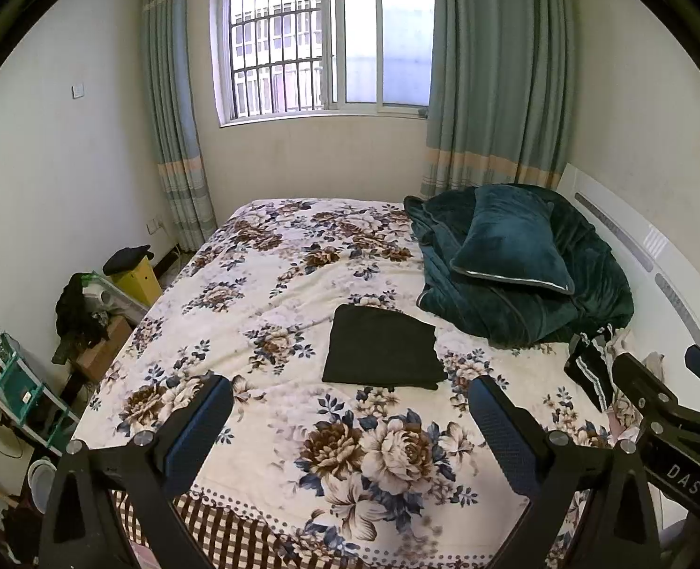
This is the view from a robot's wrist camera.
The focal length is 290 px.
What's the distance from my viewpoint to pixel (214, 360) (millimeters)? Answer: About 758 millimeters
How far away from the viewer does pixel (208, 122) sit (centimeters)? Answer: About 157.9 centimeters
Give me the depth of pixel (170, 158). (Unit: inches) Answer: About 62.7 inches
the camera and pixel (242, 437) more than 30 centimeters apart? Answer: Yep
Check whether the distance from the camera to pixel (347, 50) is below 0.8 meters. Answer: Nope
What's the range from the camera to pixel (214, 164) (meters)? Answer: About 1.783 meters
